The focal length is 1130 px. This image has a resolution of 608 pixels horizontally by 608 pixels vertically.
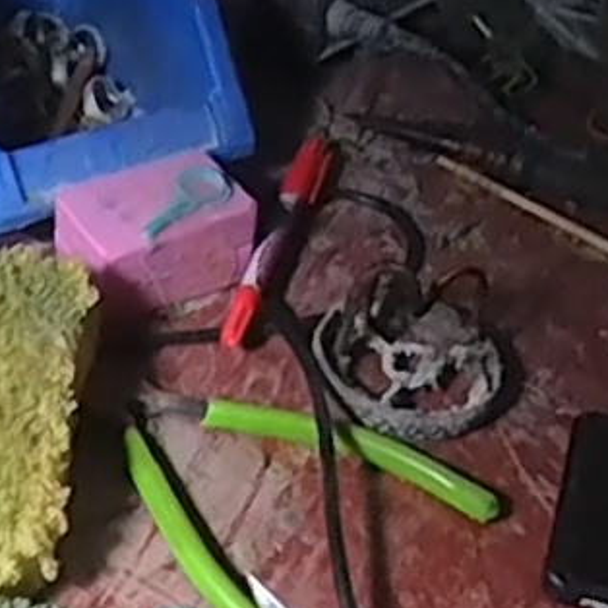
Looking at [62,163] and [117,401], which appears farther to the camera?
[62,163]

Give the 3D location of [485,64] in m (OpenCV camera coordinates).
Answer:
(0.094, -0.125, 0.604)

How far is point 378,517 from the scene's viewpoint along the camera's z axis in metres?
0.380

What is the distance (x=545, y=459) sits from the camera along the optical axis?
1.344 ft

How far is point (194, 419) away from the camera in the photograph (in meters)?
0.398

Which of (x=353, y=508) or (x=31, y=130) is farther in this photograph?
(x=31, y=130)

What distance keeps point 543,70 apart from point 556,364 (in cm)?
19.2

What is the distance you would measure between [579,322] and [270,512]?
0.167 meters

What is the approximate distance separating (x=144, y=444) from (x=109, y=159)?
131 mm

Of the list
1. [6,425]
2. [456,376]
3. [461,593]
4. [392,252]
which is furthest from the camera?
[392,252]

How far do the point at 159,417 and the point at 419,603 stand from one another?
0.359 ft

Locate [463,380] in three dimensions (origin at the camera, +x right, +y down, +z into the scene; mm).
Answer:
(59, 29, 431)

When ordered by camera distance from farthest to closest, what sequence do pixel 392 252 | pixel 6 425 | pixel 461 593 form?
pixel 392 252 > pixel 461 593 > pixel 6 425

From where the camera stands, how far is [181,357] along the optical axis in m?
0.421

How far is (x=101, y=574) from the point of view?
0.349m

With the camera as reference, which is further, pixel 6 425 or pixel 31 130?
pixel 31 130

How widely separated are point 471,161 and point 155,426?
21.4 centimetres

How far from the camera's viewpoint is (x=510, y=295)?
47.7 centimetres

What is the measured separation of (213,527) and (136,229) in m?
0.114

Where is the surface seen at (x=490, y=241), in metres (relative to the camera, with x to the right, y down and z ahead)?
(0.080, -0.027, 0.499)

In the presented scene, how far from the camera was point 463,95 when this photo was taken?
557mm

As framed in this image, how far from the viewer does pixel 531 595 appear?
0.364 m

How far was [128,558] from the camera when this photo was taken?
35.4 centimetres
